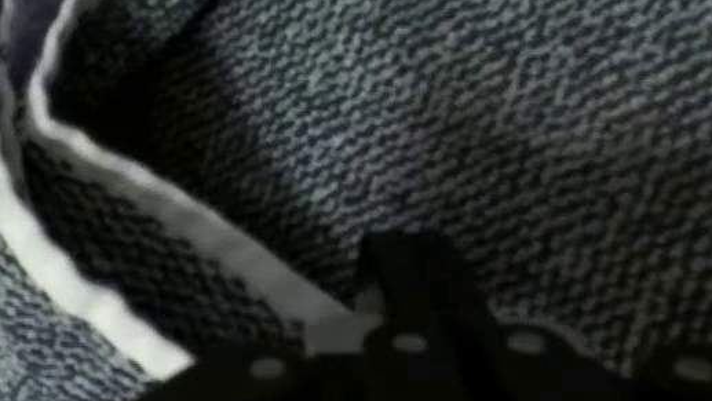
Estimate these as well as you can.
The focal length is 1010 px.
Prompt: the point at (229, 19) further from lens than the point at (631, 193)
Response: Yes

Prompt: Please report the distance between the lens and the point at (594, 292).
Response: ~18.1 centimetres

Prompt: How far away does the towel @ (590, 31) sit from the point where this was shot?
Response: ~18.5 centimetres

